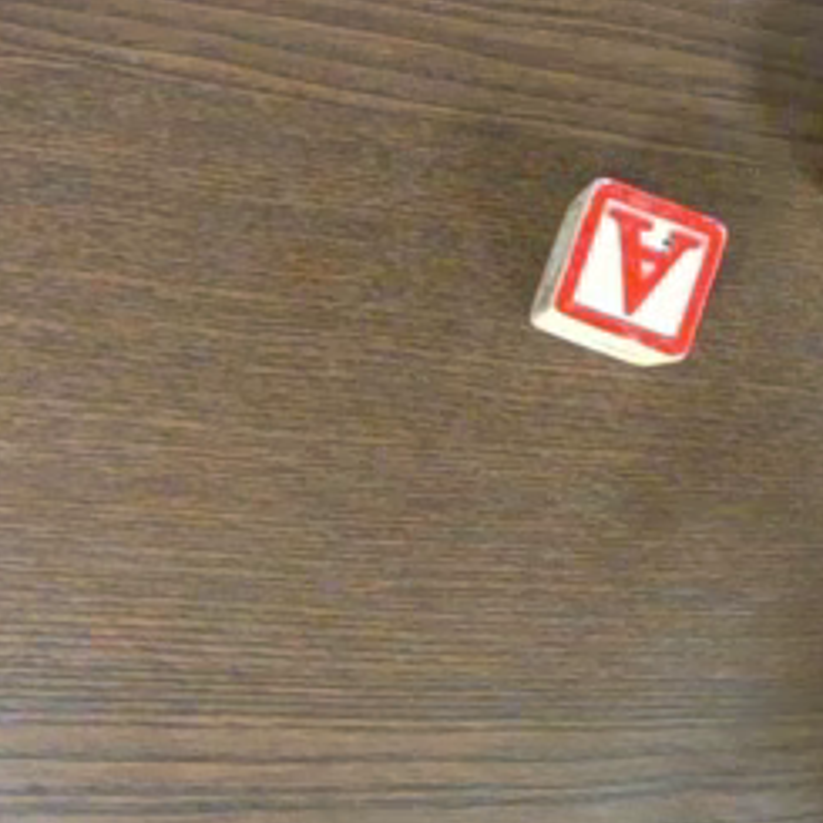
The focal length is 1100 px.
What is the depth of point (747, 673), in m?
0.260
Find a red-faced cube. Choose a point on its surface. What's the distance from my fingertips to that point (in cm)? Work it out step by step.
Where the fingertips would meet: pixel (509, 821), depth: about 9.5 cm
Red-faced cube: pixel (636, 260), depth: about 22.4 cm
Forward = object depth - fingertip depth = 22.4 - 9.5 = 12.9 cm
Right of the fingertips: about 2.5 cm
Down from the fingertips: about -6.9 cm
Straight-line distance = sqrt(forward^2 + right^2 + down^2) = sqrt(12.9^2 + 2.5^2 + (-6.9)^2) = 14.8 cm
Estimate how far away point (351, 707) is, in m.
0.248
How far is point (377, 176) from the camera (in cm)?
24.8
